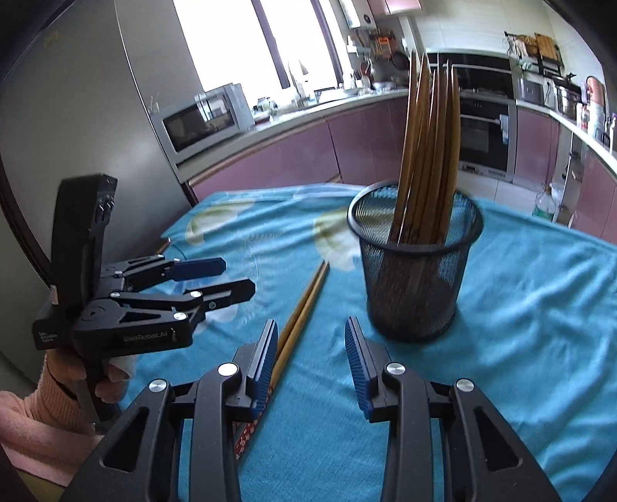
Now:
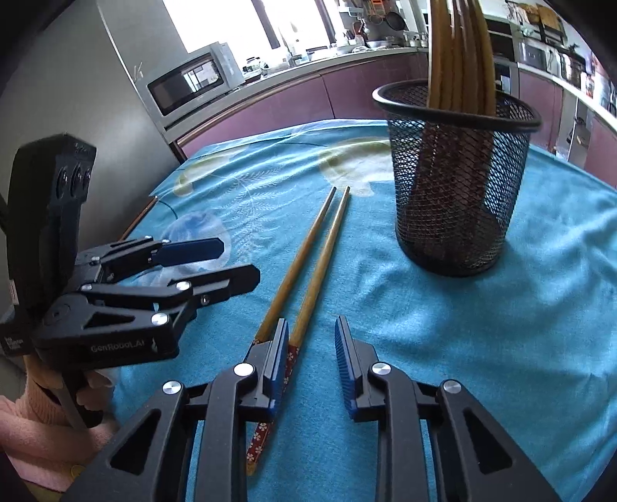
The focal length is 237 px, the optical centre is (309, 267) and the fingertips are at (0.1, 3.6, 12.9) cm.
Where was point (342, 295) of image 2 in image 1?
[320, 352]
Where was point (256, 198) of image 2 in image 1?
[259, 262]
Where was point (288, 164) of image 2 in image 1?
[287, 230]
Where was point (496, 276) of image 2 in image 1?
[443, 343]
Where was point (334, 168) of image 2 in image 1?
[325, 239]
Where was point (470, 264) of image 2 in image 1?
[421, 334]
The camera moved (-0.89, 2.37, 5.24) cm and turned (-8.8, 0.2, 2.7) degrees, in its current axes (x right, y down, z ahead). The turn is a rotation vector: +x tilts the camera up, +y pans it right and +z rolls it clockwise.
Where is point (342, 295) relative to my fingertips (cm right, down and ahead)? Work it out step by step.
In image 1: (320, 352)
Lens distortion: small
With the camera's turn undone = (320, 352) rotated by (8.8, -0.2, -2.7) degrees = (322, 312)
Parallax in x = 322 - 342 = -20 px
Pixels from centre = 322 - 309 = 13 px
Depth = (focal length * move right - pixels from centre * move ahead) / parallax = (237 * (-0.89) - 13 * 5.24) / (-20) = (-210.93 - 68.12) / (-20) = -279.05 / (-20) = 14.0 cm
Right of the camera = (x - centre x) * depth / focal length = (342 - 309) * 14.0 / 237 = 1.9 cm
Down from the camera = (y - centre y) * depth / focal length = (295 - 267) * 14.0 / 237 = 1.7 cm
Offset = (right, down, depth) - fingertips = (1.9, 1.7, 14.0) - (0.1, 3.6, 12.9) = (1.8, -1.9, 1.1) cm
Would closing now pinch that exact spot? maybe
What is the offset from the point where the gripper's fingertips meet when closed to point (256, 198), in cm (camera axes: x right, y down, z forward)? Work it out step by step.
In image 1: (259, 262)
Lens distortion: too large to triangulate
Estimated depth: about 24.2 cm
Right of the camera: about -5.7 cm
Down from the camera: about -7.3 cm
Offset = (right, down, depth) - fingertips = (-5.7, -7.3, 24.2) - (0.1, 3.6, 12.9) = (-5.8, -10.9, 11.3) cm
Would closing now pinch that exact spot? no
